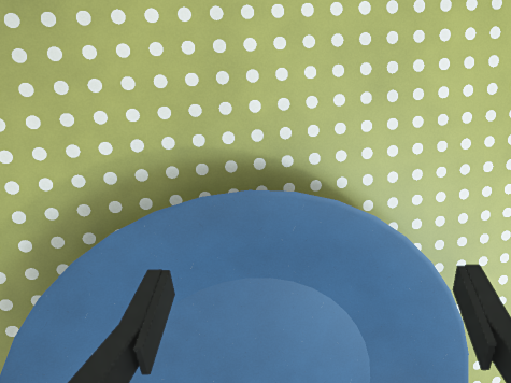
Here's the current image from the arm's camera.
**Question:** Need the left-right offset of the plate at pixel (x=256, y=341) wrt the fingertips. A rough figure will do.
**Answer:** 3 cm left or so.

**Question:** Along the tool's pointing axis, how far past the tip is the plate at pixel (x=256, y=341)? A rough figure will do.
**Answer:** Around 7 cm forward.

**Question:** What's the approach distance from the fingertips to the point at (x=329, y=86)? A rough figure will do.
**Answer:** About 12 cm along the axis.

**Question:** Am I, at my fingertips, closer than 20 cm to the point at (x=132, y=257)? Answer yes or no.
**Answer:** yes

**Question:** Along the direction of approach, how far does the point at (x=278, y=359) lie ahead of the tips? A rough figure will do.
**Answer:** Close to 7 cm.

